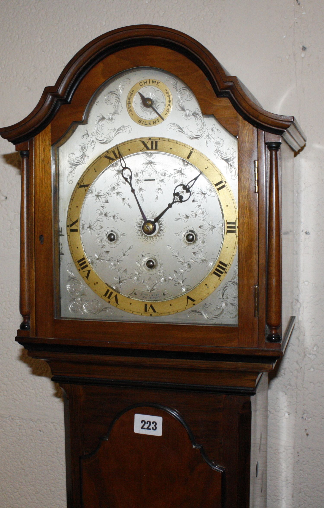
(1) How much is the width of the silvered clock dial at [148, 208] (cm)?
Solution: The silvered clock dial at [148, 208]: about 25.5cm.
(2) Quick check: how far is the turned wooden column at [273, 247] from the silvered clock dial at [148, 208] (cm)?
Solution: It's about 19.2cm.
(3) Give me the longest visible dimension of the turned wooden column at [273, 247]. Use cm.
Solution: 27.0cm or so.
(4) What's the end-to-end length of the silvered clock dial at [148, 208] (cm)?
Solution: 36.4cm or so.
